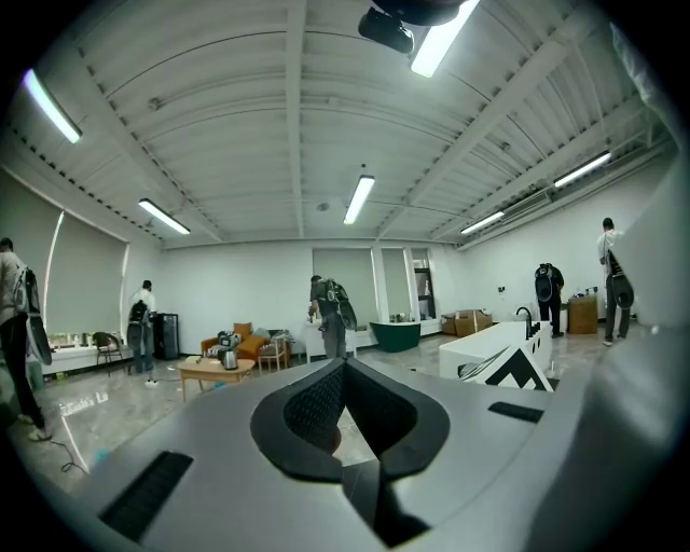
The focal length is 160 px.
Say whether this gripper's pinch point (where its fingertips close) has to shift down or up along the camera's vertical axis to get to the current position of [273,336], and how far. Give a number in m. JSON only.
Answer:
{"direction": "down", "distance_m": 1.173}

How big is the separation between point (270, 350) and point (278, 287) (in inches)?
55.76

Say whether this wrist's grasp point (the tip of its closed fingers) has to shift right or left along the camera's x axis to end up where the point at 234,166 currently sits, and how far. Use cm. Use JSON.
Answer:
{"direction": "left", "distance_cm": 139.6}

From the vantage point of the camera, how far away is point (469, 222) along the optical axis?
3.359 m

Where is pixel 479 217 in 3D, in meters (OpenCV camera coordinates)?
(3.219, -1.423, 3.124)

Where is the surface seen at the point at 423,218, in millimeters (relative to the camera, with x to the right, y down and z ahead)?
(1798, -1337, 3408)

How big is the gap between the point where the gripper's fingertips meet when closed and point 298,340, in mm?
3638

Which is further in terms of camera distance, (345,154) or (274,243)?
(274,243)

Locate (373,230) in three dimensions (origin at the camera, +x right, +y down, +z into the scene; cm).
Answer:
(72.1, -115.7, 393.7)

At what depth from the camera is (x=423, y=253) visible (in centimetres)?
468.7

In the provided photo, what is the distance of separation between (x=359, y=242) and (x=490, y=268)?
3.883 meters

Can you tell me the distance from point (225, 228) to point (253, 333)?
92.24 inches

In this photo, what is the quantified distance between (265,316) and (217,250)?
1.955 metres

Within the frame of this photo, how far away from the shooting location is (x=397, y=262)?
4.404 meters

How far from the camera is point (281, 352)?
2.503 metres

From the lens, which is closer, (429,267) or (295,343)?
(295,343)

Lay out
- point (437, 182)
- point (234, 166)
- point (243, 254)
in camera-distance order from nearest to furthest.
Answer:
point (234, 166) → point (437, 182) → point (243, 254)

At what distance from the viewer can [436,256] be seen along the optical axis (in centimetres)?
456.2

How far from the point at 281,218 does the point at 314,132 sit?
1.927 metres

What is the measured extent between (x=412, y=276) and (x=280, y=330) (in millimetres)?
3619

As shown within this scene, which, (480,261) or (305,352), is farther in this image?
(480,261)

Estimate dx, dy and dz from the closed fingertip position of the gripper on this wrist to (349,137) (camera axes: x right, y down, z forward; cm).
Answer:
(5.0, -159.1, 136.7)

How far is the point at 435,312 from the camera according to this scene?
14.576 ft

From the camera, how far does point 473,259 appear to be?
4.298 m

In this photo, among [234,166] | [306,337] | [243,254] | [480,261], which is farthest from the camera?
[480,261]

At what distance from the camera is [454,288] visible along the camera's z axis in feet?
14.760

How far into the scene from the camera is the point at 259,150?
1466 millimetres
